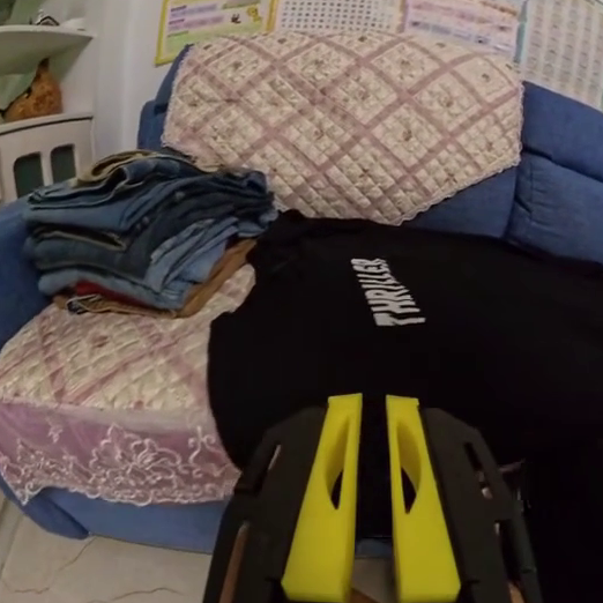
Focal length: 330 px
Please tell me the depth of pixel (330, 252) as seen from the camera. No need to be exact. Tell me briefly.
Roughly 1100 millimeters.
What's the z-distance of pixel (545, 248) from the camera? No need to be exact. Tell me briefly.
Maybe 1290 millimeters.
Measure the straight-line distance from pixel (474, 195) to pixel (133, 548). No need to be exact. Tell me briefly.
roughly 2115 millimeters
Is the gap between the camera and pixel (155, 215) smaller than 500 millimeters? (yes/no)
no
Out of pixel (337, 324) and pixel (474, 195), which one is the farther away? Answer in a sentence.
That would be pixel (474, 195).
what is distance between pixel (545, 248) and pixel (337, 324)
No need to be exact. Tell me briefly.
Around 1250 millimeters, point to point.
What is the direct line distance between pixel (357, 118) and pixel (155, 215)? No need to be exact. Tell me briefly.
Estimated: 899 millimeters.
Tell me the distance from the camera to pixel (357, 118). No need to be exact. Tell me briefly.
About 1266 millimeters from the camera.
